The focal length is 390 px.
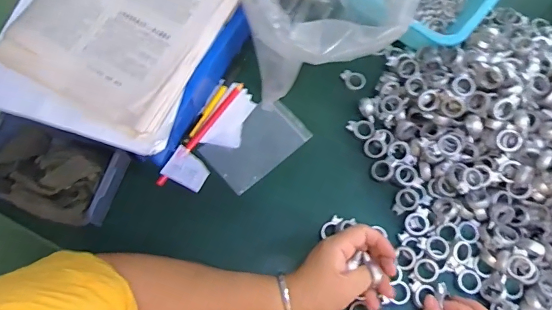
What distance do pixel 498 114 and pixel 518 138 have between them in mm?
36

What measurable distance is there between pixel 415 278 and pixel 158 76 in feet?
1.170

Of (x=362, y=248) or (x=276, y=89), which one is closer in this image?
(x=362, y=248)

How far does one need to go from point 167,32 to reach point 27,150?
232 mm

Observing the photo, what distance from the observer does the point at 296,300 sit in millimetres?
378

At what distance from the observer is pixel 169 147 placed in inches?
19.02

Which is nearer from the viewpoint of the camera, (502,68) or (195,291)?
(195,291)

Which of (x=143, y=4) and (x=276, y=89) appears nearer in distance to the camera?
(x=143, y=4)

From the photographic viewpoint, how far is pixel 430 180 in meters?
0.479

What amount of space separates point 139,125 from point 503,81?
0.414 metres

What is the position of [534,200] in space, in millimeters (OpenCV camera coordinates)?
(304, 53, 464)

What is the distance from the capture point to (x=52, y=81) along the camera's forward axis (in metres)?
0.431

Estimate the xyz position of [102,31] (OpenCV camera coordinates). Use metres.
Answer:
(-0.192, -0.137, 0.435)

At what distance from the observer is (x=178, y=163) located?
481 mm

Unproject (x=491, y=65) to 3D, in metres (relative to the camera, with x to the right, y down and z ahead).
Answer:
(0.256, -0.107, 0.469)

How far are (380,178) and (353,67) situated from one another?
6.38 inches

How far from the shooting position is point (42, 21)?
1.422ft

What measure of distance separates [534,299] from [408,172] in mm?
186

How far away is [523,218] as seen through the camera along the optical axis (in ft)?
1.488

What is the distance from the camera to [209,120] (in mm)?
507

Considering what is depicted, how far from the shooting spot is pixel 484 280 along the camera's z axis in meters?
0.445
